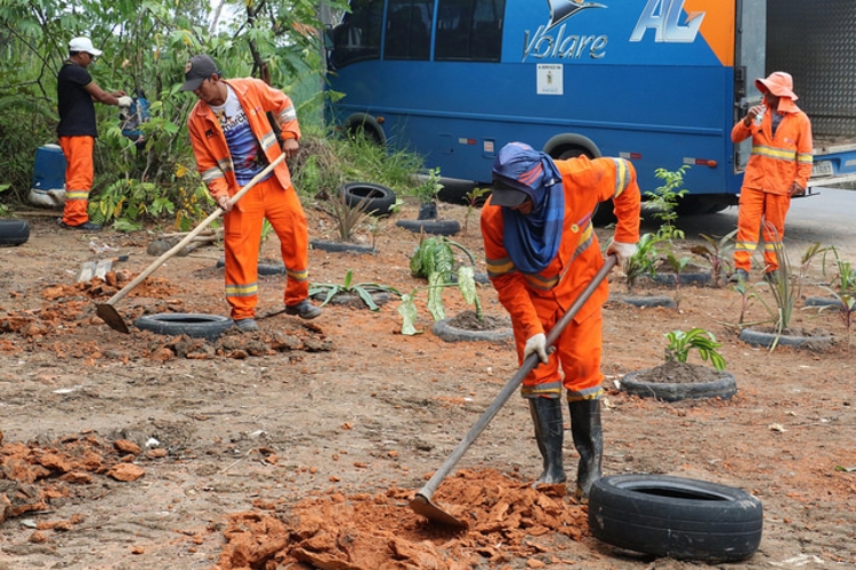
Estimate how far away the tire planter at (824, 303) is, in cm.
907.0
